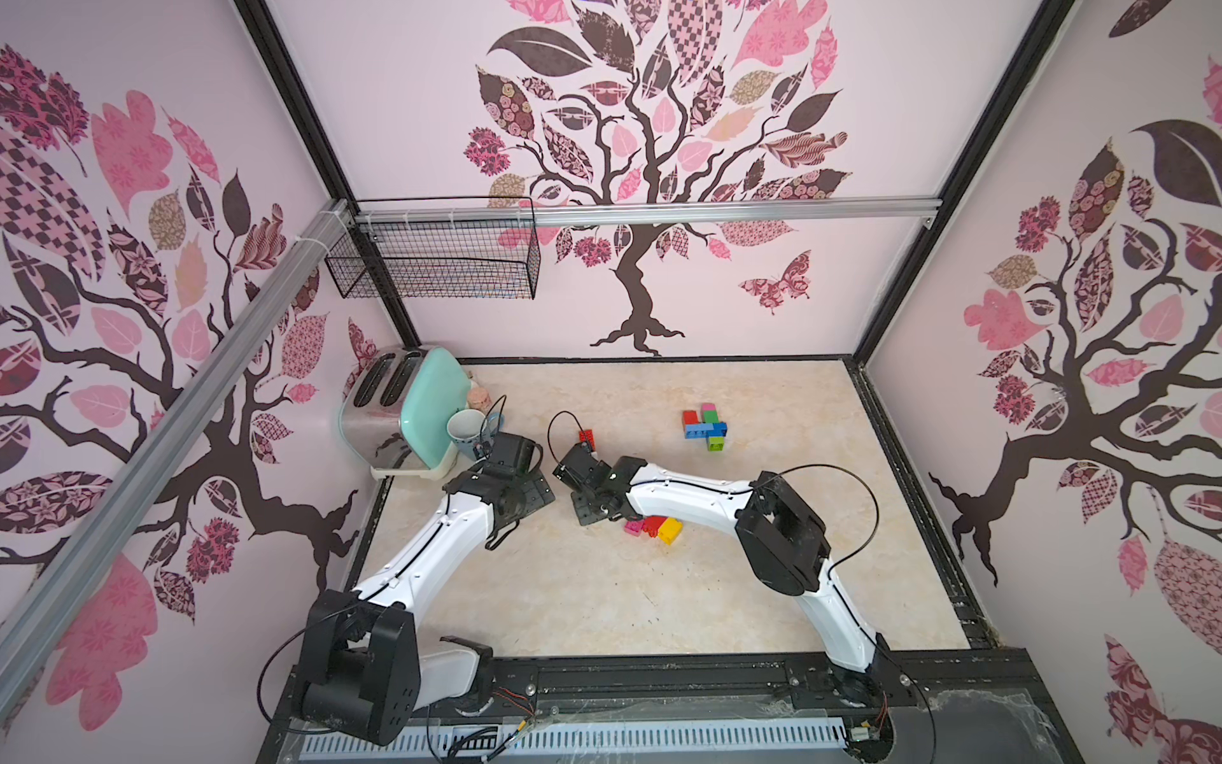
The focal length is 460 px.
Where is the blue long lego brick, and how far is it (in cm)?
(706, 430), 105.7 cm
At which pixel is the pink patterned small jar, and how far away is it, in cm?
(478, 398), 101.0 cm
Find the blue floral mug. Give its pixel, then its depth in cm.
(471, 427), 100.6 cm
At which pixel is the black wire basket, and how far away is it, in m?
(488, 248), 0.960 m
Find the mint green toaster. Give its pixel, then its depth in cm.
(395, 409), 89.4 cm
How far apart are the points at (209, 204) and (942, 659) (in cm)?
132.6
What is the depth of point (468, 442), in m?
0.96
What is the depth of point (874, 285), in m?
1.14
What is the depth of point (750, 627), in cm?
81.8
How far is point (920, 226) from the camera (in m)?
1.00
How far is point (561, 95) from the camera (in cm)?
79.7
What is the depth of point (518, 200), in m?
0.94
